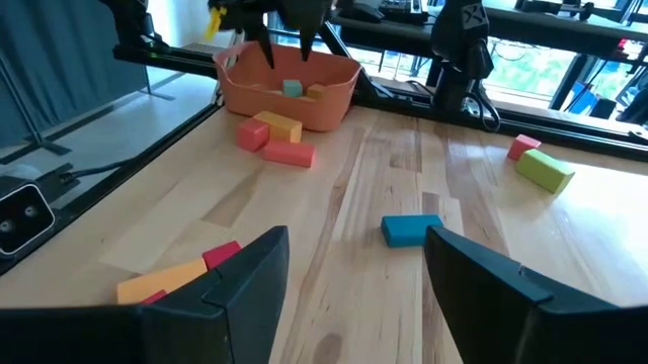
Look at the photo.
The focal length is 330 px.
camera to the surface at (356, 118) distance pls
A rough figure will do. The depth at the surface at (356, 118) is 539 mm.
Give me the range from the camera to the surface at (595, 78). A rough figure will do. From the lens, the surface at (595, 78) is about 2345 mm away.
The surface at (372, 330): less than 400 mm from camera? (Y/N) Y
